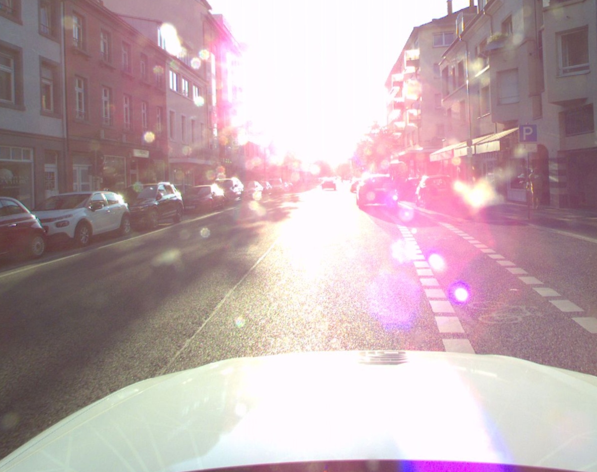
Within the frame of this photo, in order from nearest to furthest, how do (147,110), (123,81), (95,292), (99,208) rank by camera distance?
(95,292) → (99,208) → (123,81) → (147,110)

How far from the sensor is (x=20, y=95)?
59.2ft

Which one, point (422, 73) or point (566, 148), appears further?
point (422, 73)

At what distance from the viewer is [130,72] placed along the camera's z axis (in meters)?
27.0

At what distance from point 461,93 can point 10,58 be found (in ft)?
83.8

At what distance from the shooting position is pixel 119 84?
2570 cm

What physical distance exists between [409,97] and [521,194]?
3424 centimetres

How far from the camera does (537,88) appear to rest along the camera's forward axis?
2028 cm

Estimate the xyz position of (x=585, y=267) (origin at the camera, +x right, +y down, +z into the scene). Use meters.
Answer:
(4.62, 0.52, 7.34)

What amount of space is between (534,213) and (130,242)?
13.6m

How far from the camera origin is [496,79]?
22173mm

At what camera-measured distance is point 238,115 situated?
181 ft

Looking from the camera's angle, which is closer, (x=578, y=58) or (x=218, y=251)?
(x=218, y=251)

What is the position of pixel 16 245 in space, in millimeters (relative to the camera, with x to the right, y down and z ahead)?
(-5976, 118, 11433)

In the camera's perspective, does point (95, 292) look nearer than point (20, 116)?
Yes

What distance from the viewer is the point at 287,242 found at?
1170cm

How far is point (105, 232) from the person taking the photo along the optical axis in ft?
49.2

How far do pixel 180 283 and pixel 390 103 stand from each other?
70001mm

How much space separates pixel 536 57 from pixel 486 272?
678 inches

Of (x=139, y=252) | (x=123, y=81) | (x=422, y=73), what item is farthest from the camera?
(x=422, y=73)

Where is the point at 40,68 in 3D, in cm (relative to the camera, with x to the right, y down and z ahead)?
(-986, -648, 1940)

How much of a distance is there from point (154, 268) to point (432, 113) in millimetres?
42317

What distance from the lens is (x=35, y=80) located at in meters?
18.8
